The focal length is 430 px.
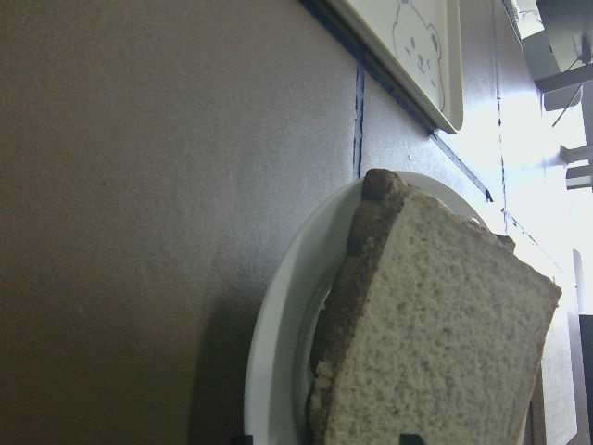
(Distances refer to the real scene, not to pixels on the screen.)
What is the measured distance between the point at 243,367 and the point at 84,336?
0.224ft

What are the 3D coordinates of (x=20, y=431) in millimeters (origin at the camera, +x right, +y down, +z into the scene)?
(-72, 54, 112)

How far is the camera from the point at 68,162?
129 mm

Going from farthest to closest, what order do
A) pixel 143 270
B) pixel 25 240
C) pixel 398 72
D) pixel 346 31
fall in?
pixel 398 72 → pixel 346 31 → pixel 143 270 → pixel 25 240

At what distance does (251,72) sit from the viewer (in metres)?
0.199

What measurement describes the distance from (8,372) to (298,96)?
6.88 inches

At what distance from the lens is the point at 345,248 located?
182 millimetres

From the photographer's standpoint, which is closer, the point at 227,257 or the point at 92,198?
the point at 92,198

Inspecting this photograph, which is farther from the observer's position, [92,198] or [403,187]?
[403,187]

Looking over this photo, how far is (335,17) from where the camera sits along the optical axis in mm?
265

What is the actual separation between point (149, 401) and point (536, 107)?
0.988m

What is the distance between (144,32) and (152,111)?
2.9 centimetres

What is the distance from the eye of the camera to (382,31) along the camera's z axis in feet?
1.034

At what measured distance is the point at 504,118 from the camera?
638 mm

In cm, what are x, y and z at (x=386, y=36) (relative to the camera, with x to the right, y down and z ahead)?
(6.8, -14.1, 32.2)

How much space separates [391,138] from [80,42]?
0.739 feet

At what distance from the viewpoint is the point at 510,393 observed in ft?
0.635

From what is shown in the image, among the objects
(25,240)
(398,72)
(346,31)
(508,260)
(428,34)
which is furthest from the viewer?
(428,34)

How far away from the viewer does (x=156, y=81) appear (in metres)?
0.157

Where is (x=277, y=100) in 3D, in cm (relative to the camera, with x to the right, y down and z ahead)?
(-0.9, -6.1, 21.3)

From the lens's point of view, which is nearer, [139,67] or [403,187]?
[139,67]

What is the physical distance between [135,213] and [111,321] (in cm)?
3.6

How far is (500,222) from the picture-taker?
55.4 cm
